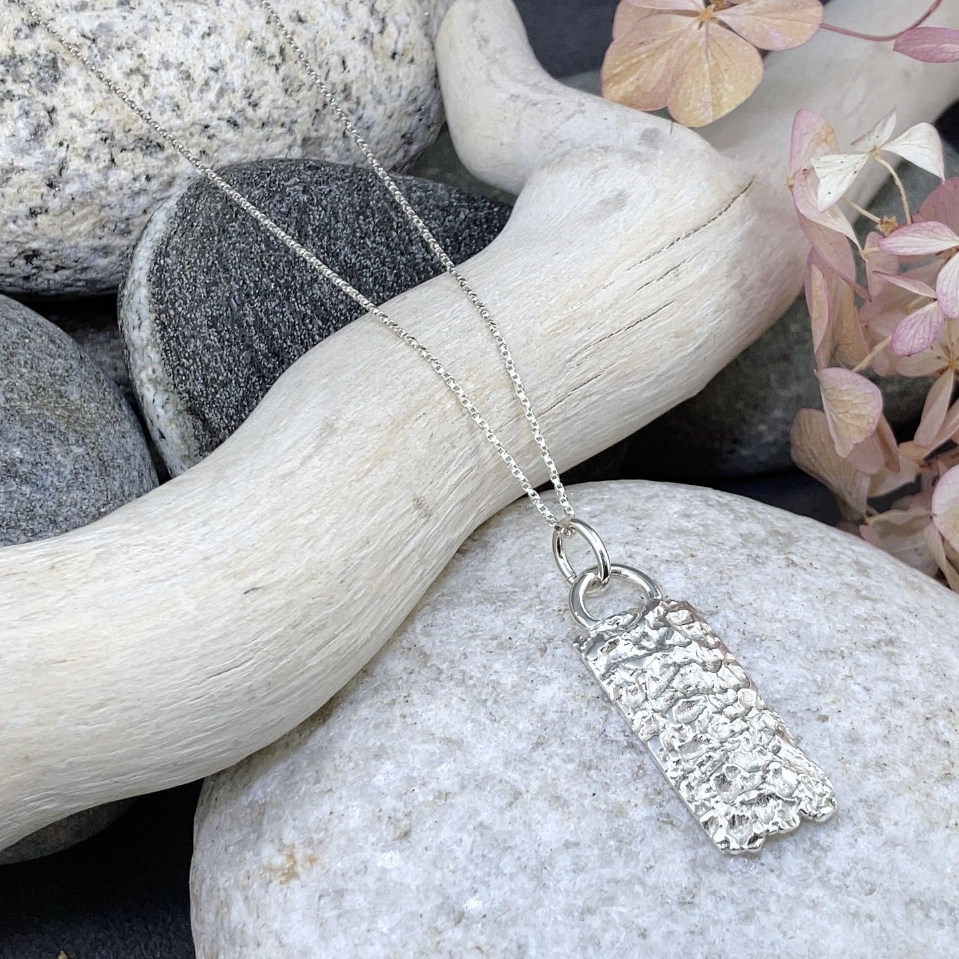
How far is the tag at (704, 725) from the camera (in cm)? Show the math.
Edges: (626, 613), (789, 831)
Physical span ≈ 2.8 cm
Apparent span = √((789 − 626)² + (831 − 613)²) = 272 px
Focal length ≈ 1040 px
Distance from the camera = focal length × physical span ÷ apparent span = 1040 × 2.8 ÷ 272 = 10.7 cm
